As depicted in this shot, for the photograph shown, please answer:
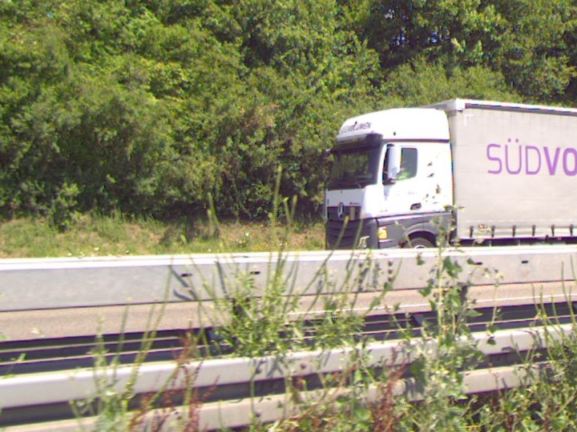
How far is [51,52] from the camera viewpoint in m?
25.6

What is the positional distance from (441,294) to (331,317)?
1.79 ft

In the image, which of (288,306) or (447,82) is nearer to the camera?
(288,306)

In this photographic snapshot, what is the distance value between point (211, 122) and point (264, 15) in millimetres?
5244

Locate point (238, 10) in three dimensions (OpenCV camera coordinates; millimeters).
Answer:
(-1828, -7528, 30421)

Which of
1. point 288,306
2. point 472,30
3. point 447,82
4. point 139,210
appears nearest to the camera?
point 288,306

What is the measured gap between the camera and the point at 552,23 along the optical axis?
32.8 metres

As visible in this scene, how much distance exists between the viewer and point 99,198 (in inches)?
1035

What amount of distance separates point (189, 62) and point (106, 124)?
6.28 meters

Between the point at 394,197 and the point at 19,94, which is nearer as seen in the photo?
the point at 394,197

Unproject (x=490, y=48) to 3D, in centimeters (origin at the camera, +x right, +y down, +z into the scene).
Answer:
(861, -686, 3248)

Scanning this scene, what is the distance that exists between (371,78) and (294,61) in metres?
4.64

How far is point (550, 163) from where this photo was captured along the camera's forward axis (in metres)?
19.1

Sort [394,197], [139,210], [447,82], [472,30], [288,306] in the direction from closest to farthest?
[288,306] → [394,197] → [139,210] → [447,82] → [472,30]

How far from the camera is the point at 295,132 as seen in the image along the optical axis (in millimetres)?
28881

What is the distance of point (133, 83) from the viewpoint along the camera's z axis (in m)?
27.7

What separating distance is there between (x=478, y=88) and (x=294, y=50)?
7416 mm

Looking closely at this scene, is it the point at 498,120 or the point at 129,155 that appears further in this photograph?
the point at 129,155

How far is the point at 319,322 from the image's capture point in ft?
13.8

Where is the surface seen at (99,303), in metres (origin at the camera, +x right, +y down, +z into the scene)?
(-0.81, 0.37, 3.62)

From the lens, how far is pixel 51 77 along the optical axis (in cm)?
2574

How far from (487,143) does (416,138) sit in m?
1.75

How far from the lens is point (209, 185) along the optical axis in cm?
2752
